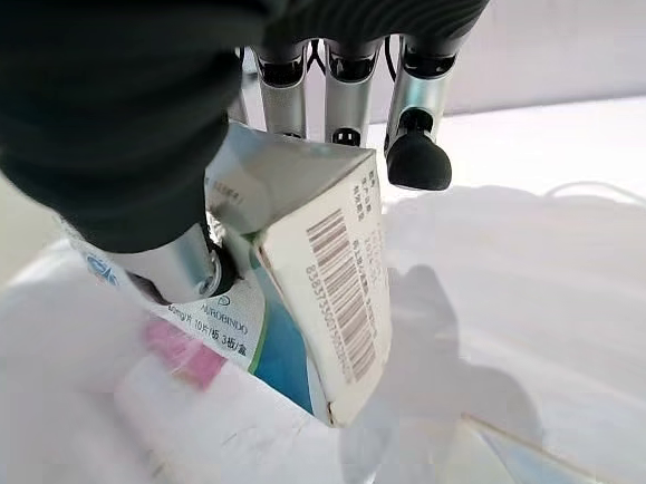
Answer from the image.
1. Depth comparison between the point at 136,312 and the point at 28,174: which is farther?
point at 136,312
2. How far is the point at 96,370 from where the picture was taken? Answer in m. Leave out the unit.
0.250
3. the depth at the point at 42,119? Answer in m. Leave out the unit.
0.038
